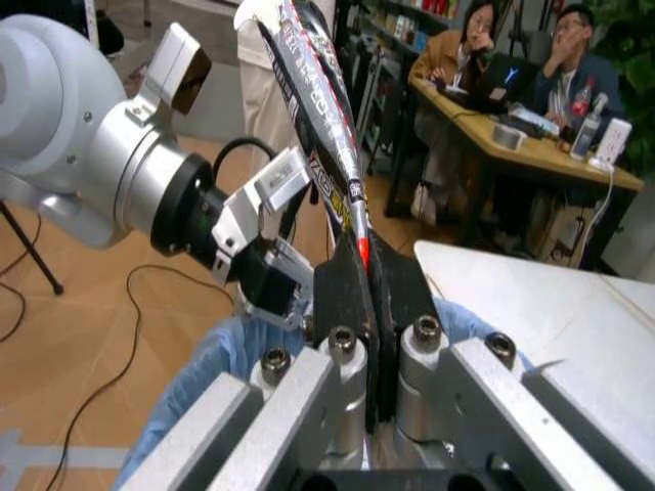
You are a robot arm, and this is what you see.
Q: The spot at pixel (489, 226) is how far from the camera?
A: It's roughly 2.23 m from the lens.
Q: Hey, which is nearer the camera, the long red snack wrapper at (324, 122) or the spot at pixel (625, 250)?
A: The long red snack wrapper at (324, 122) is closer.
Q: depth of the spot at pixel (171, 218)
A: I'd estimate 0.25 m.
Q: Nearer to camera: the spot at pixel (442, 119), or the spot at pixel (360, 106)?
A: That would be the spot at pixel (442, 119).
